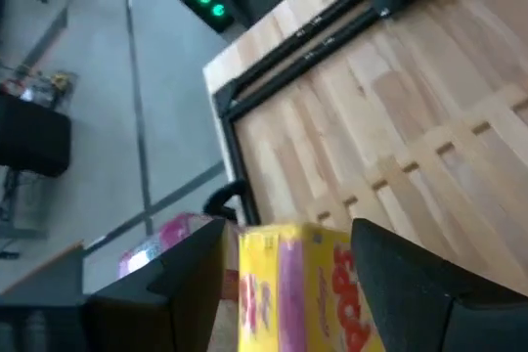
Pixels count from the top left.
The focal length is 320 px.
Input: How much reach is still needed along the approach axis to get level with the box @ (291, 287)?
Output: 1.4 centimeters
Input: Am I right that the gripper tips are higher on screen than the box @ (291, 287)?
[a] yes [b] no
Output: [a] yes
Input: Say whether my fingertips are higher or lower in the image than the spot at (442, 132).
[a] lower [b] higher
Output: [a] lower
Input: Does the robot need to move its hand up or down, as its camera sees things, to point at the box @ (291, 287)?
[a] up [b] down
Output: [b] down
